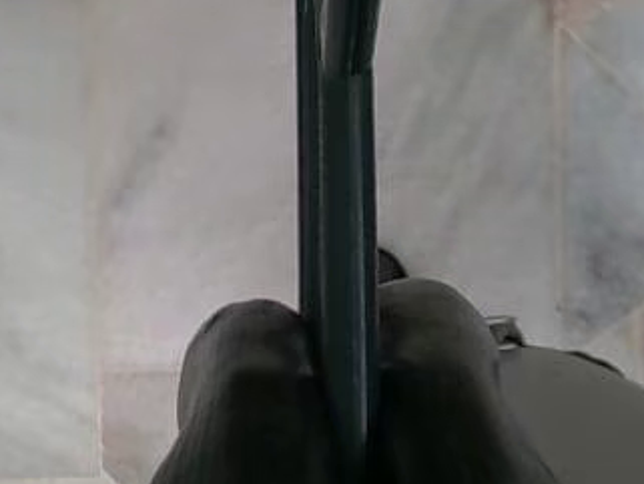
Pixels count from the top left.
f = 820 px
### What is the depth value of the surface at 440,115? Answer in inches. Leave out the unit.
25.1

### The surface at 69,207 to the surface at 245,159, how far? Answer in inches. Leave out the unit.
5.8

### how far away is the surface at 99,125 from the camera in this shot
Answer in inches. Leave out the unit.
25.3

### Farther one, the surface at 55,356 or the surface at 352,217?
surface at 55,356

### What's the distance to the surface at 69,207 from the camera position? Answer in inches. Leave out the unit.
25.3

### What is the distance between the surface at 440,115 and the surface at 352,217, measured point to point? Answer in inches. Leave out the unit.
22.6

### Compute the depth of the surface at 518,3 in camera coordinates. Answer in inches. Leave out the unit.
25.1

